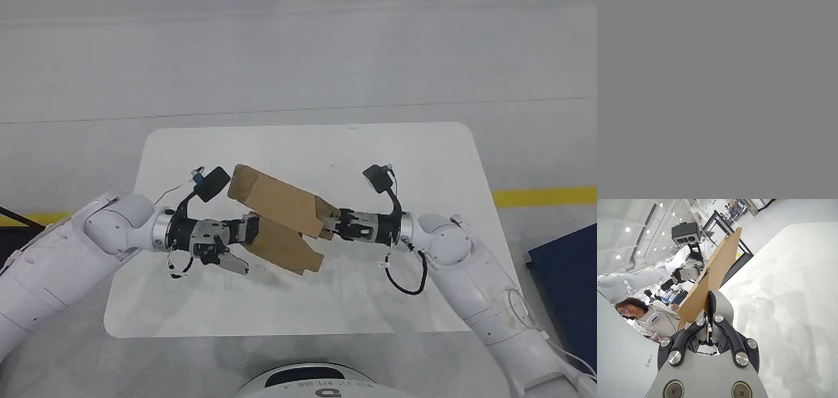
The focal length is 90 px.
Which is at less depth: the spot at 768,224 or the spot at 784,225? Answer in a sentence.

Of the spot at 768,224 and the spot at 784,225, the one in front from the camera's view is the spot at 784,225.

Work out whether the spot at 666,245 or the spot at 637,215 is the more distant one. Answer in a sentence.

Of the spot at 666,245 and the spot at 637,215, the one farther from the camera is the spot at 666,245.

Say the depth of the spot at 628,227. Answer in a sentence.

The estimated depth of the spot at 628,227 from the camera is 3.13 m.

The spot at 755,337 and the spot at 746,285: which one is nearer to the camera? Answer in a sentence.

Of the spot at 755,337 and the spot at 746,285, the camera is closer to the spot at 755,337.

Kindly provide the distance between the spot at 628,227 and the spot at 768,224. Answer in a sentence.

Measured in 3D, the distance from the spot at 628,227 to the spot at 768,224 is 4.71 m.

